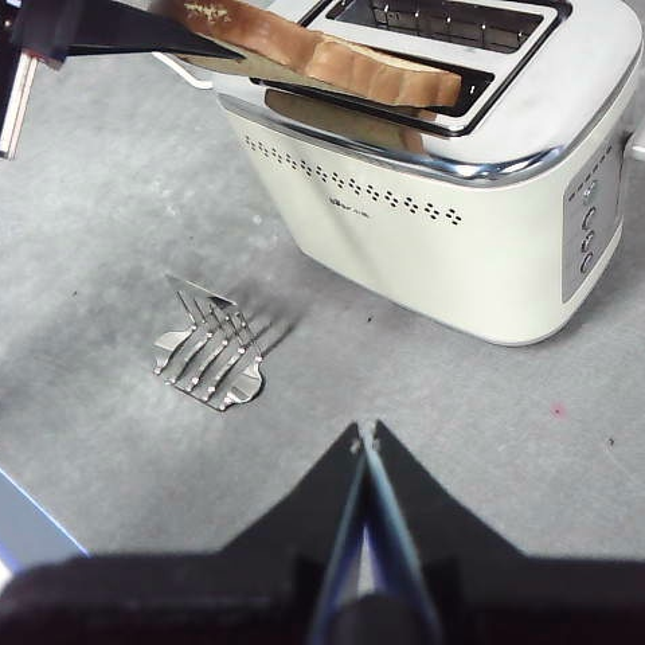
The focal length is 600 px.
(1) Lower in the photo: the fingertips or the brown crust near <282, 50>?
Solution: the fingertips
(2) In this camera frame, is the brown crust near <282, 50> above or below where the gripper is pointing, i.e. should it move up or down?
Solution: up
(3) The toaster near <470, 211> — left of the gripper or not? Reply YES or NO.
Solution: NO
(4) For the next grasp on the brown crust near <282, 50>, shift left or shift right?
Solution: left
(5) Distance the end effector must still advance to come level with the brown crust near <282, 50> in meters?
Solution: 0.196
